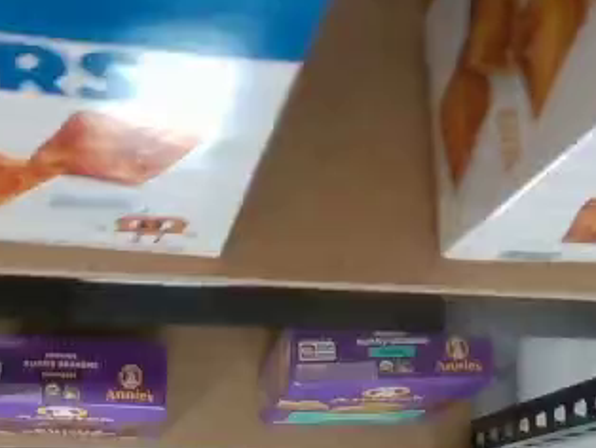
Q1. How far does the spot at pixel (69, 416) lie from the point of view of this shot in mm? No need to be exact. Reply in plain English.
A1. The spot at pixel (69, 416) sits about 794 millimeters away.

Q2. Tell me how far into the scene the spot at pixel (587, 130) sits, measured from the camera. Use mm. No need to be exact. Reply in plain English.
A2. I'd estimate 224 millimeters.

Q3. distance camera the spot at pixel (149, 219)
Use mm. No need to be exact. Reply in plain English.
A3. 278 millimeters, roughly.

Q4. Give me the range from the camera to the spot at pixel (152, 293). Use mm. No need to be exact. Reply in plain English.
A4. Somewhere near 333 millimeters.

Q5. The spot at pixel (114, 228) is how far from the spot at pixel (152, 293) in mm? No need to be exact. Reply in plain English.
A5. That's roughly 51 millimeters.

